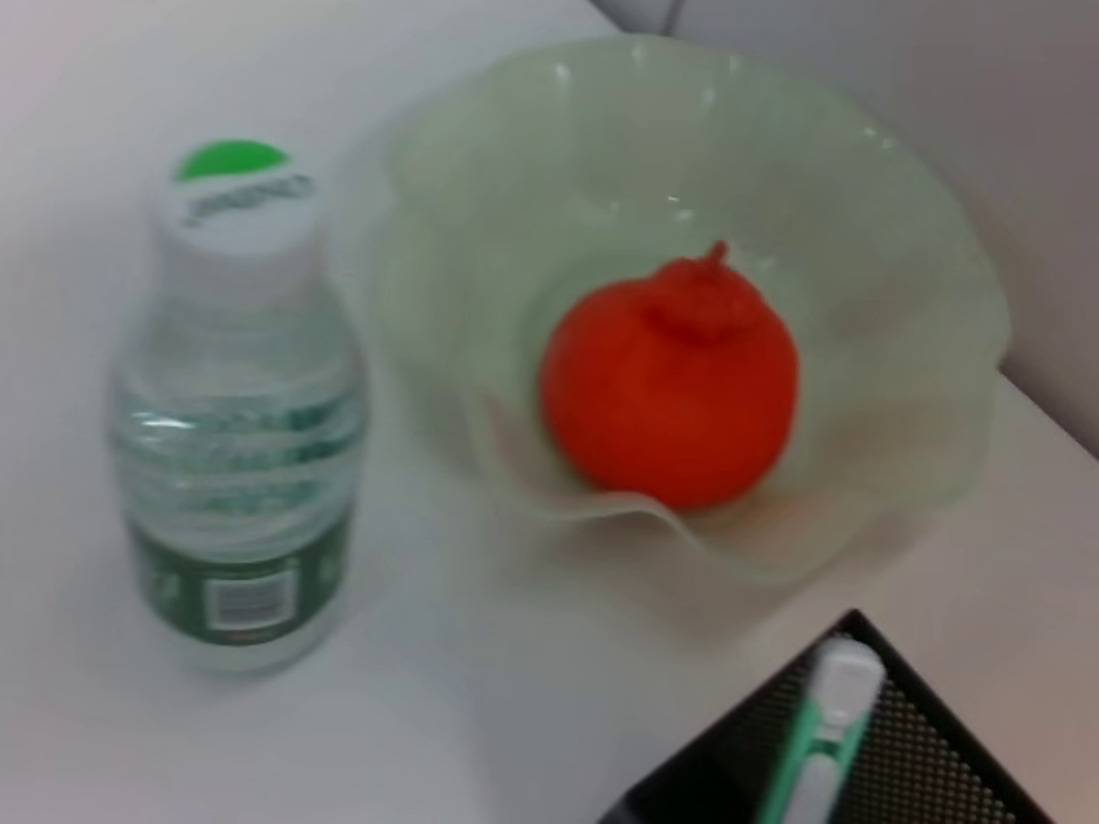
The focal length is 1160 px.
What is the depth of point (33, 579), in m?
0.345
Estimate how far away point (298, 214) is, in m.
0.208
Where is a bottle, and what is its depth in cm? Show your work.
Location: (239, 373)
Opposite edges: (110, 405), (366, 405)
Size in pixels = 366 − 110 = 256 px
Physical size ≈ 5.5 cm
Depth = focal length × physical size ÷ size in pixels = 1160 × 5.5 ÷ 256 = 24.9 cm
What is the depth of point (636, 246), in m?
0.452
